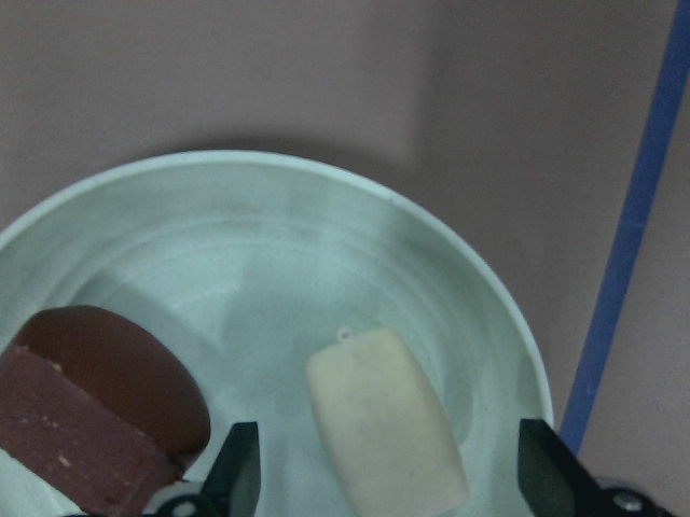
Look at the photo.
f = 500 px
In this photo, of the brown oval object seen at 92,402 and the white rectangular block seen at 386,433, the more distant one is the white rectangular block.
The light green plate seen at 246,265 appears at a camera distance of 17 cm.
